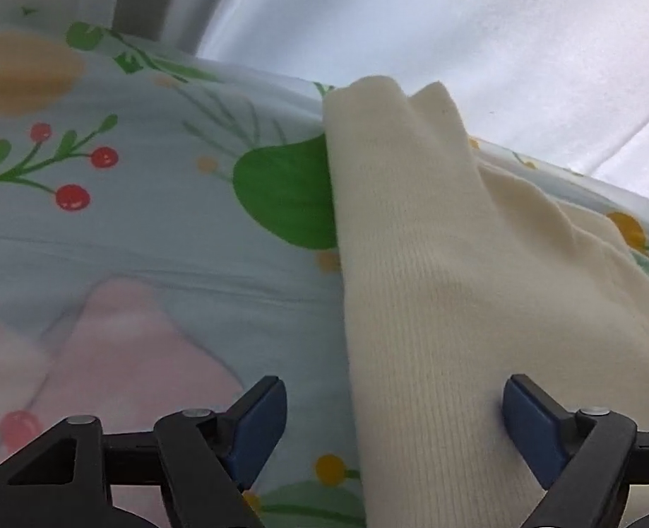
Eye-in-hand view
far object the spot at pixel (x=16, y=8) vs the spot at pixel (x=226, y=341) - The spot at pixel (x=16, y=8).
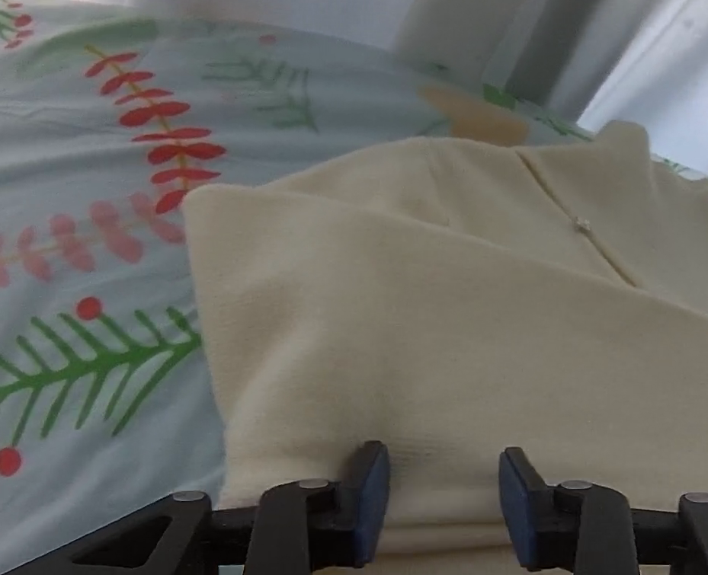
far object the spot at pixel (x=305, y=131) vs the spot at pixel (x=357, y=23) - The spot at pixel (x=357, y=23).
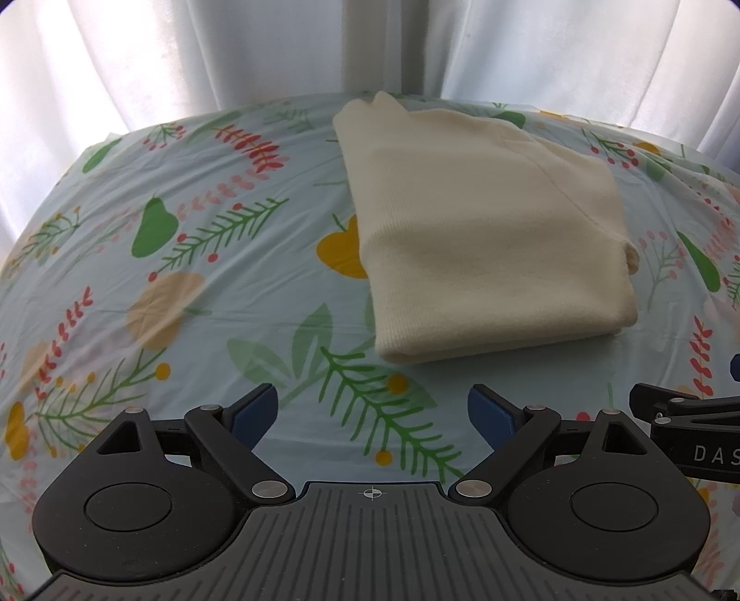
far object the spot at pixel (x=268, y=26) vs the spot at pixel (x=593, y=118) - The spot at pixel (x=593, y=118).
